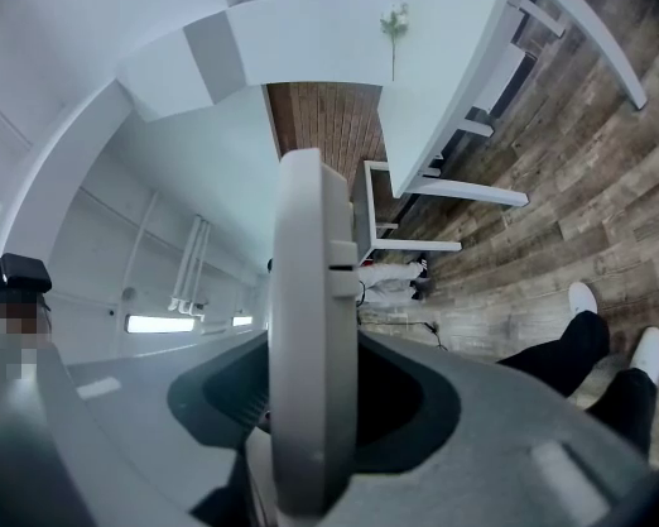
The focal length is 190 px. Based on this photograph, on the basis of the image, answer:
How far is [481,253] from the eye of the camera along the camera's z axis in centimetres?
97.8

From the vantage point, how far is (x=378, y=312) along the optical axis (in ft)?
8.764

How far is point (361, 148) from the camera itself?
121.7 centimetres

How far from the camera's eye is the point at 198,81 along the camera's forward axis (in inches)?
18.82

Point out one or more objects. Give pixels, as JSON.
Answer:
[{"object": "white table", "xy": [458, 44]}]

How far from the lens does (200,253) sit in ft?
6.838

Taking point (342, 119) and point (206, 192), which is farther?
point (206, 192)

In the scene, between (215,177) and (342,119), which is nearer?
(342,119)

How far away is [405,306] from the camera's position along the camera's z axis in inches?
77.03

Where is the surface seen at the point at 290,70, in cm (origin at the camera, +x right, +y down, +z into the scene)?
(-16.0, -83.3, 56.8)

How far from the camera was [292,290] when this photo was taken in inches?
2.82

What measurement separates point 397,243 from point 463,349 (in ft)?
2.750

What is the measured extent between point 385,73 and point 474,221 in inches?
38.85

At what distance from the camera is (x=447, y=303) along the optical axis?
1.297 m

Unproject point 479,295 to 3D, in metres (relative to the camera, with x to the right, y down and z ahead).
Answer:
(0.900, 0.210, 0.993)

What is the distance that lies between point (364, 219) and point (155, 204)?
2166mm

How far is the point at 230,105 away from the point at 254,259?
2.682 metres

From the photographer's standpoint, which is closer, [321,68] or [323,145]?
[321,68]
